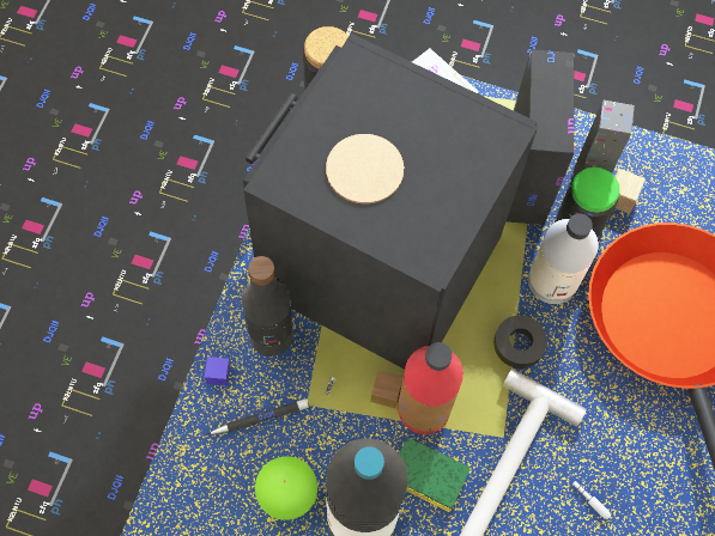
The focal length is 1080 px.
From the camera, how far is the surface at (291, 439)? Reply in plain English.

It's 1.42m away.

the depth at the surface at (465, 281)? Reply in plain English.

The camera is 1.36m from the surface at (465, 281).

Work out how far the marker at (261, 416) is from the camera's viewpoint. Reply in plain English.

It's roughly 1.42m from the lens.

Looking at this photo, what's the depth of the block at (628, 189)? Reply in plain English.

Roughly 1.53m.

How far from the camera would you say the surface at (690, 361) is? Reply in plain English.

It's about 1.47m away.

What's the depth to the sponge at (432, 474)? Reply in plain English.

1.38m or so.

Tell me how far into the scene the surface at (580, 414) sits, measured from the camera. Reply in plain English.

Approximately 1.41m.

